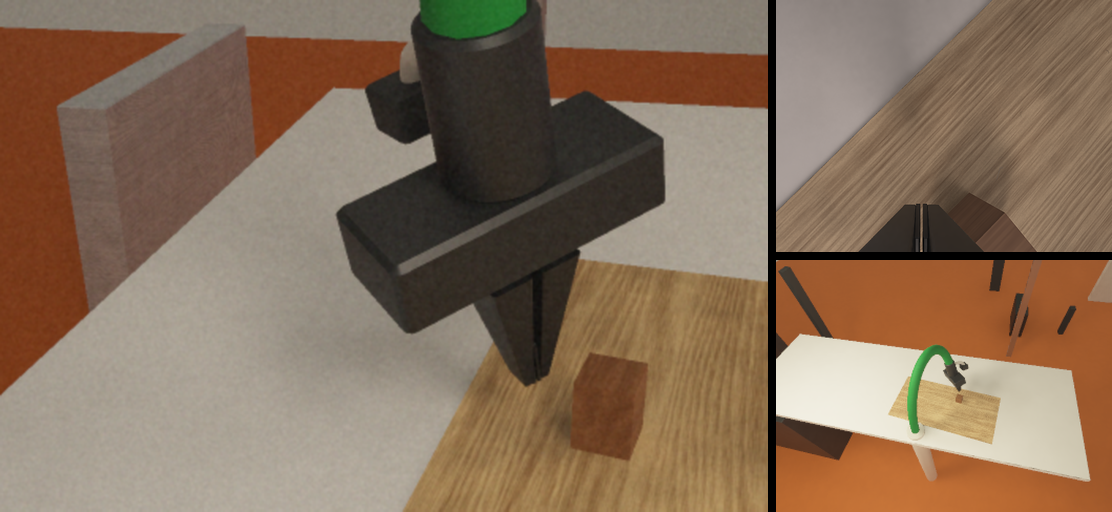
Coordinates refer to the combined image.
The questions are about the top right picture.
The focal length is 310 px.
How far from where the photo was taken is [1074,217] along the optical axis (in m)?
0.199

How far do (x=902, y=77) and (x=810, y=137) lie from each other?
55 millimetres

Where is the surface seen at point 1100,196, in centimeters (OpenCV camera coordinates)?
(9.9, 4.5, 20.5)

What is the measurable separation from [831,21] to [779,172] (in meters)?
0.077

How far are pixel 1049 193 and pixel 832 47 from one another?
148mm

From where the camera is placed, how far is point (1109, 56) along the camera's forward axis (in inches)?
8.05

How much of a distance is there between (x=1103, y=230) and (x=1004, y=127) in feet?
0.317

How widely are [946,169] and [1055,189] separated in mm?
71

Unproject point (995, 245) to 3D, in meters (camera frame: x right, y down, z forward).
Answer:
(0.022, 0.052, 0.138)

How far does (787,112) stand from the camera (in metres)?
0.146

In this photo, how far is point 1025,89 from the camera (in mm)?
185

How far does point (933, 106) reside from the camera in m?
0.167

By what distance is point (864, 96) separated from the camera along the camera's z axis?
157 millimetres

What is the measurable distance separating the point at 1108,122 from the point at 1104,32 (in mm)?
57

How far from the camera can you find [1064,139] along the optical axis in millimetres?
195

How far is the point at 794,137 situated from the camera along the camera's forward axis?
0.482 ft

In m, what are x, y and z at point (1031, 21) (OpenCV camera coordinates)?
(0.050, -0.061, 0.186)

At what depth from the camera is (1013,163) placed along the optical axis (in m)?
0.184
